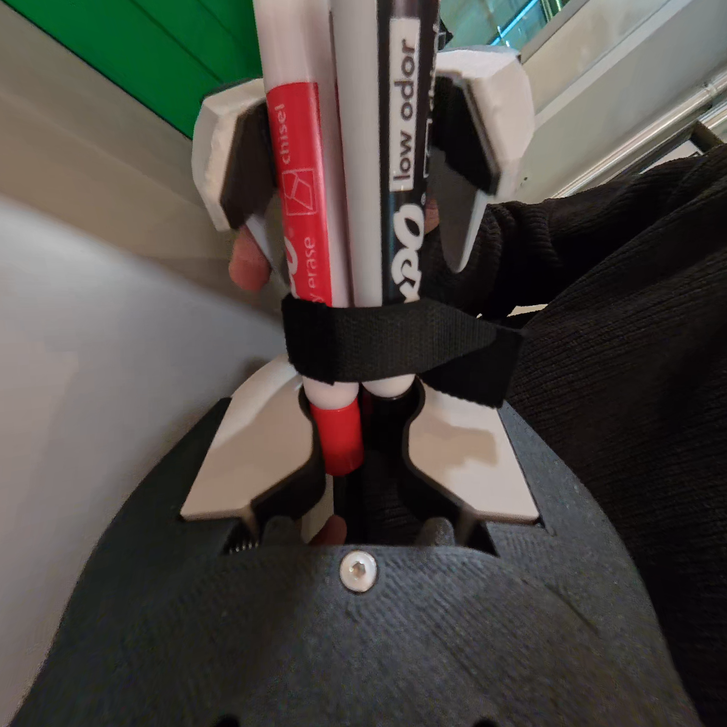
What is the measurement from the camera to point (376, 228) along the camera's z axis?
0.207 feet

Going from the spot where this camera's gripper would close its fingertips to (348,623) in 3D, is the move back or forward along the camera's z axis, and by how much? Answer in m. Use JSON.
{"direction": "back", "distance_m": 0.100}

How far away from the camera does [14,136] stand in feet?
0.469

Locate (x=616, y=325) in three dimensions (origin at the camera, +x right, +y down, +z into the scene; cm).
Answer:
(20.2, -3.1, 24.4)

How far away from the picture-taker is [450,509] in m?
0.065

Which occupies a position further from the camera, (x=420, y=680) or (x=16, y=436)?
(x=16, y=436)

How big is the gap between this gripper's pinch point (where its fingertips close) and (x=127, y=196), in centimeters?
16.0

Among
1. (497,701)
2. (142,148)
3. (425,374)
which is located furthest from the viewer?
(142,148)

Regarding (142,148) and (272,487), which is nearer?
(272,487)

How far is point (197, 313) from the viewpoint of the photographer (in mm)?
173

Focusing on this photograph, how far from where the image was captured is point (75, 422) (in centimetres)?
11.4

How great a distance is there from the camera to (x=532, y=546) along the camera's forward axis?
5.7cm

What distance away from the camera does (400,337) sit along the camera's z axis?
0.072 meters

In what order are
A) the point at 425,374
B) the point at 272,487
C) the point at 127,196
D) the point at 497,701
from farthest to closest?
the point at 127,196 → the point at 425,374 → the point at 272,487 → the point at 497,701

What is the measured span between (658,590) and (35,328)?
0.335 m

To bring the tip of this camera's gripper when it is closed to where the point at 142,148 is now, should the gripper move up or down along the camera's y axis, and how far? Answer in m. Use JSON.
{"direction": "up", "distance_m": 0.130}

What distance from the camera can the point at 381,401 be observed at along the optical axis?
3.52 inches

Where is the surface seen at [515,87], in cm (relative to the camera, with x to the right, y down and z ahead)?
(3.2, -5.9, 6.5)

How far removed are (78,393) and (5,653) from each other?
0.252 ft

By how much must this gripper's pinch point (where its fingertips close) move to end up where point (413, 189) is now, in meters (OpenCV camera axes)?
(0.012, -0.026, -0.083)

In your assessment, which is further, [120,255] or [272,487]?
[120,255]

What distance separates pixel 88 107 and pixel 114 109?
0.017m

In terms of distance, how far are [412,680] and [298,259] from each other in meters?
0.075

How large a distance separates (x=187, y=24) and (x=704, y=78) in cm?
368.5

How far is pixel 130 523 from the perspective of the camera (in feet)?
0.198

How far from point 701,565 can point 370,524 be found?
195 millimetres

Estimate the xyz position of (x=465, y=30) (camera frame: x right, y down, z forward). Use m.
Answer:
(1.366, -4.457, 4.082)
